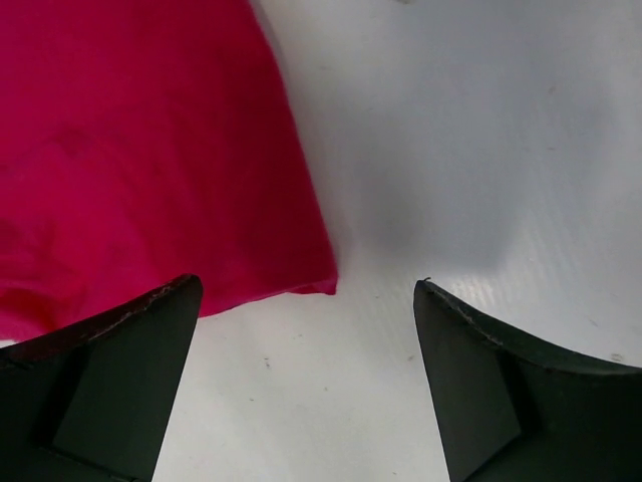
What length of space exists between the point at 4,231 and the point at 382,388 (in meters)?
0.212

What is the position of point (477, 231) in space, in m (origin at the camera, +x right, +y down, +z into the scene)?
(0.063, -0.005, 0.157)

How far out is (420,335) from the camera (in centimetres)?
13.9

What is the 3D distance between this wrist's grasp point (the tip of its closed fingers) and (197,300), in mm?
42

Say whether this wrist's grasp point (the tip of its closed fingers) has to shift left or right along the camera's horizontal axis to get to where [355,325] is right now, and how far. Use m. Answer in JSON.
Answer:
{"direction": "right", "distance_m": 0.023}

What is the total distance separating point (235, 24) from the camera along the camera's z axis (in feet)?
0.489

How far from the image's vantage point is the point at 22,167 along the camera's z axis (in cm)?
19.2

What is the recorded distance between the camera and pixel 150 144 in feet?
0.567

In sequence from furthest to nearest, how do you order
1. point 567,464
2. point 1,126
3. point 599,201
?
point 1,126 > point 599,201 > point 567,464

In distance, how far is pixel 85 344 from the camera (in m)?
0.083

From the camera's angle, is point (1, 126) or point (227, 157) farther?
point (1, 126)

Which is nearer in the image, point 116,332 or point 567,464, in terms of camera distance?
point 567,464

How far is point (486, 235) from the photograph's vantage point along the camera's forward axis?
15.7 cm

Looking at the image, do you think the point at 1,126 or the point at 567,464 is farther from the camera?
the point at 1,126

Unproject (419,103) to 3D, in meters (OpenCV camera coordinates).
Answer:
(0.037, -0.052, 0.146)

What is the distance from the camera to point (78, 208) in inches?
7.70

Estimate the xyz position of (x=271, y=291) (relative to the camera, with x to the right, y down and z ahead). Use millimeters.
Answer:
(-23, 22, 186)

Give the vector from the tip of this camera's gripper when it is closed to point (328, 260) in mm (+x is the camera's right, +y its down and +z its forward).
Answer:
(9, -10, 27)

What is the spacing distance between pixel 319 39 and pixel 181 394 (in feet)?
0.698

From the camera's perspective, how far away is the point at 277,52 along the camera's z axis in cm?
15.3

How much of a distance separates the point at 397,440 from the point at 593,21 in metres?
0.200

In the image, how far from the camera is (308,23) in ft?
0.480

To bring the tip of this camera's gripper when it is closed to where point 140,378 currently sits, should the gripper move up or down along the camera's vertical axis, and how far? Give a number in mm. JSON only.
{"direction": "down", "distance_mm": 19}

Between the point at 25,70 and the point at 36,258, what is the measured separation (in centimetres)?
9.3

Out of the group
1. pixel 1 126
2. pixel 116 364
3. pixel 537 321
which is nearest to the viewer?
pixel 116 364

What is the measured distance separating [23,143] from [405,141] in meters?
0.180
